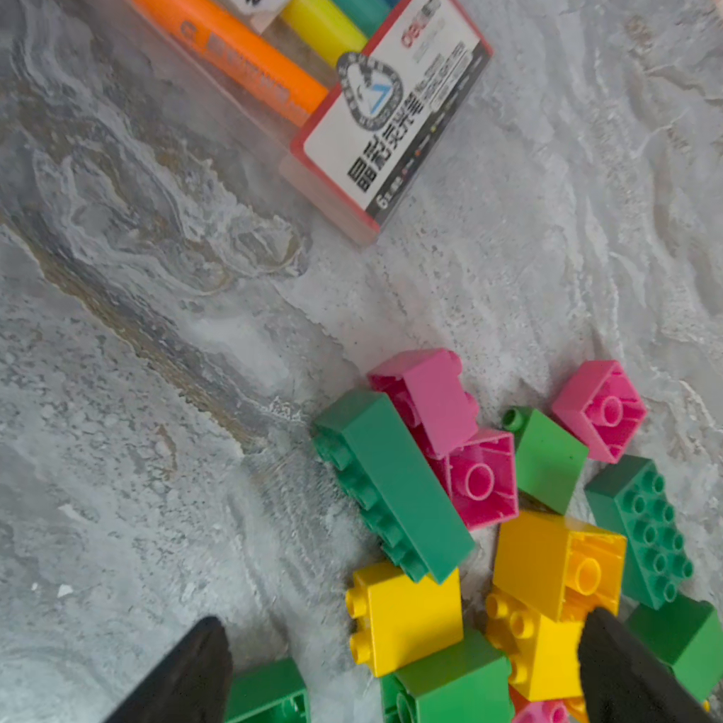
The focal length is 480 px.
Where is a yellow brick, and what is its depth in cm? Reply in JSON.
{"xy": [411, 617], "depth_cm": 17.8}
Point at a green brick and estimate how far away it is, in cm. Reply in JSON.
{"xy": [454, 702], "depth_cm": 16.9}
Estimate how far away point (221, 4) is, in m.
0.148
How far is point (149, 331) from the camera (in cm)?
15.1
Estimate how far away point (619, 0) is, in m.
0.252
